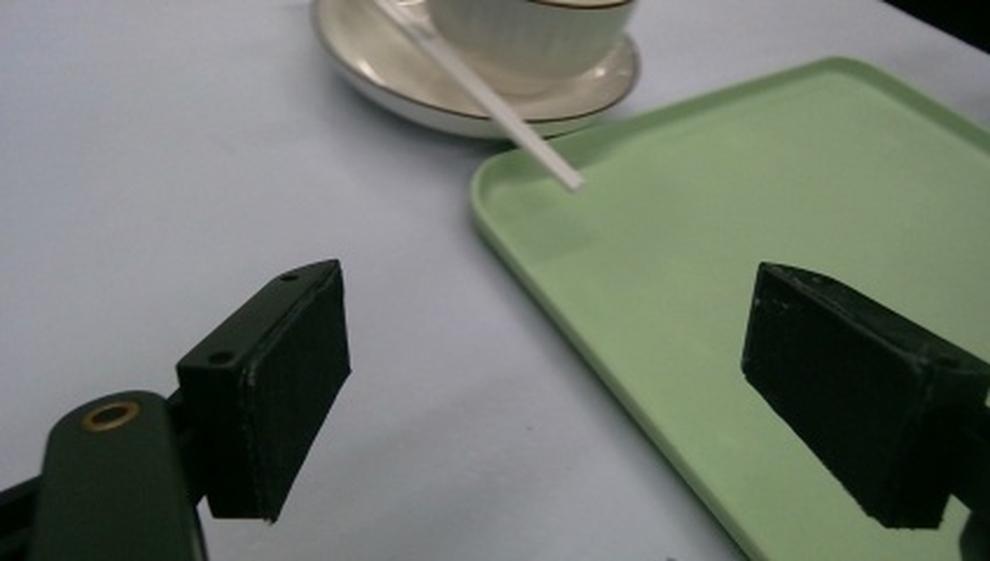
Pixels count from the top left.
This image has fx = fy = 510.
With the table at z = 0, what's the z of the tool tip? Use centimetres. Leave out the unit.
7.8
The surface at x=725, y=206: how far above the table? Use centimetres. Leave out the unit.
0.0
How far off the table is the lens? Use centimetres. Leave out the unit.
16.4
